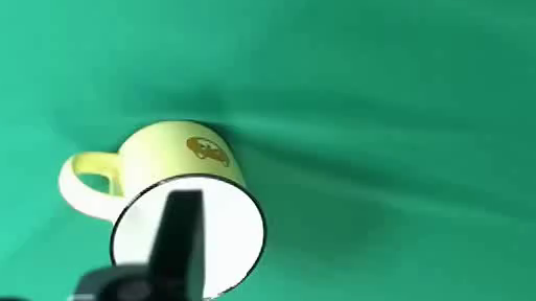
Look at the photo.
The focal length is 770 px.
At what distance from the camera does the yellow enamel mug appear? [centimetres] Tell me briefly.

The camera is separated from the yellow enamel mug by 45.3 cm.

